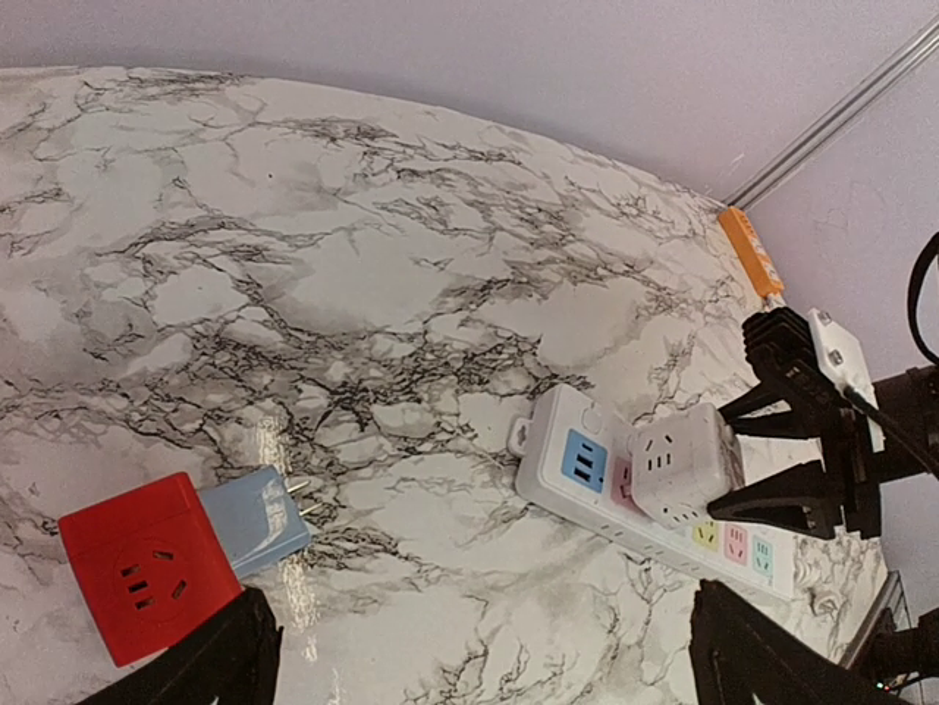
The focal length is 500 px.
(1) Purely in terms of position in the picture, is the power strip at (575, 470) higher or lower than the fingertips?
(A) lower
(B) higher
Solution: B
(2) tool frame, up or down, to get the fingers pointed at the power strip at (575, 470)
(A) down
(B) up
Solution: A
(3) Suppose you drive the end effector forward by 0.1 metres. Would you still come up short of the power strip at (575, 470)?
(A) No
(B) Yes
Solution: B
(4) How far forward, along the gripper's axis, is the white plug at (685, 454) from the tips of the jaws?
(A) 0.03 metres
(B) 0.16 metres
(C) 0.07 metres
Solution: B
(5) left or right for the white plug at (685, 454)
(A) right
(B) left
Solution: A
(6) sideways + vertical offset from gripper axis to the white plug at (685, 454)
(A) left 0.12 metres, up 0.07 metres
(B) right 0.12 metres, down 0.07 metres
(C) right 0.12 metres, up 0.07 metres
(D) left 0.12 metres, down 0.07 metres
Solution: B
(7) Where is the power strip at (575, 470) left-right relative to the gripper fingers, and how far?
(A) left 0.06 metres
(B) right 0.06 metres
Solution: B
